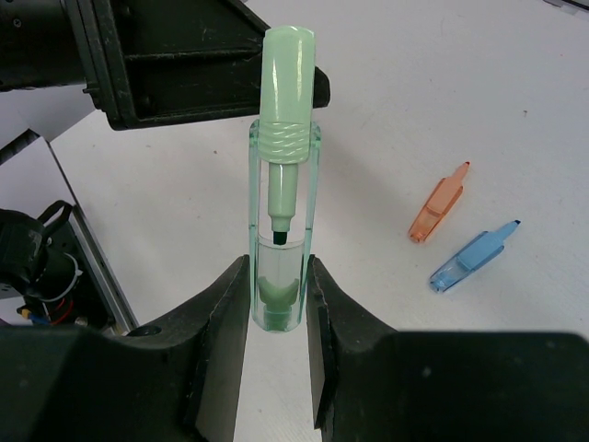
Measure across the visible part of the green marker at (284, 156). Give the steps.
Real size: about 11.4 cm
Endpoints: (284, 27), (284, 331)
Size in the image = 331 - 27 = 304 px
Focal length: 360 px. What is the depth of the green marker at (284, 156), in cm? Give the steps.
Distance = focal length * real size / size in the image = 360 * 11.4 / 304 = 13.5 cm
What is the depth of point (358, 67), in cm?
52.8
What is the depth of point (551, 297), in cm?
34.8
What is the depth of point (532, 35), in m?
0.483
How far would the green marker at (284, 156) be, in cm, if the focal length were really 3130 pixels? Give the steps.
Distance = focal length * real size / size in the image = 3130 * 11.4 / 304 = 117.4 cm
